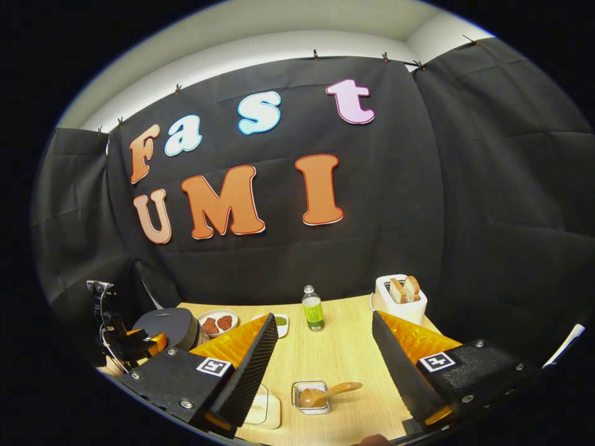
Along the viewing direction, how far away is the surface at <236, 225>? 31.8 in
camera to the surface at <396, 161> distance pls 28.2 in
Depth estimate for the surface at <279, 361>, please. 18.0 in
